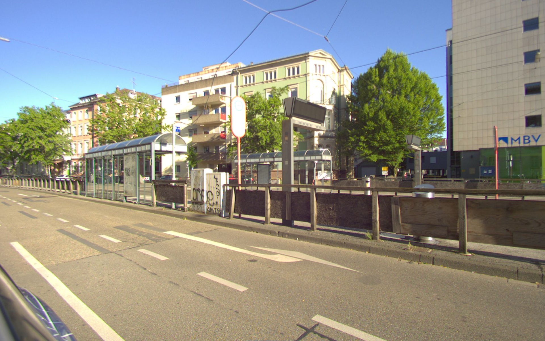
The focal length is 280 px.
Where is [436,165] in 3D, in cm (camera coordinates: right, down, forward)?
(3795, -93, 6375)

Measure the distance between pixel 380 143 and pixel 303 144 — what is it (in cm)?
931

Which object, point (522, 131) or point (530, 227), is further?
point (522, 131)

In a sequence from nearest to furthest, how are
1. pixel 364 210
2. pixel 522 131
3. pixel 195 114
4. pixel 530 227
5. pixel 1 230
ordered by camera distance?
pixel 530 227 → pixel 364 210 → pixel 1 230 → pixel 522 131 → pixel 195 114

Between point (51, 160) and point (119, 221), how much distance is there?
200 ft

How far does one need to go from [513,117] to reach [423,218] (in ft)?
115

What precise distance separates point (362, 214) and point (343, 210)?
0.44 metres

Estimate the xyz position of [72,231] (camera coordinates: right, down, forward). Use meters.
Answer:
(-5.09, 1.57, 7.36)

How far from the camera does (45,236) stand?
683 cm

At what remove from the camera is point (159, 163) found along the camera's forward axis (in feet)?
201

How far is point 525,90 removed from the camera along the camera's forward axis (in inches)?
1170

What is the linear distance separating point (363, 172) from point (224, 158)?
2535cm

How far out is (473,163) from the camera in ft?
107

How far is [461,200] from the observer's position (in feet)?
15.2

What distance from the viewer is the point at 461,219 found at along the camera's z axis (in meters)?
4.65

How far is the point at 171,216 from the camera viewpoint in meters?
9.45

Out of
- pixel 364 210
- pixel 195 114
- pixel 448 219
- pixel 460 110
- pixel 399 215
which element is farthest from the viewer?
pixel 195 114

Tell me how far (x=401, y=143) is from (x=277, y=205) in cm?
2864

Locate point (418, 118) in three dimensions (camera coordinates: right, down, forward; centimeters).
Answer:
(1490, -492, 2811)

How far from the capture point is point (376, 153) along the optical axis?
3013 cm

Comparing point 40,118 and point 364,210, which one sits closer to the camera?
point 364,210

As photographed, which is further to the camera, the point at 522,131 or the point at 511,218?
the point at 522,131

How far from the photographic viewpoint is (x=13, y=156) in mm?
61668
